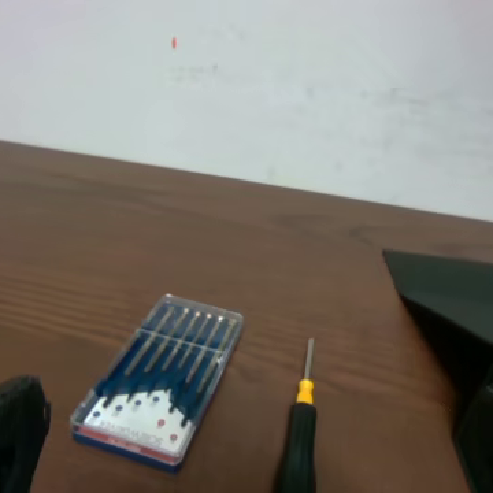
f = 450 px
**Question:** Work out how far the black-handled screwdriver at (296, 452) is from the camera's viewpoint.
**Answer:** 26.0 centimetres

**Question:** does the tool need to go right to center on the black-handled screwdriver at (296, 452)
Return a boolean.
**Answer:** true

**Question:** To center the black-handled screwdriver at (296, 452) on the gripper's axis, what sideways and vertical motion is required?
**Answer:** 1.9 centimetres to the right, then 15.1 centimetres down

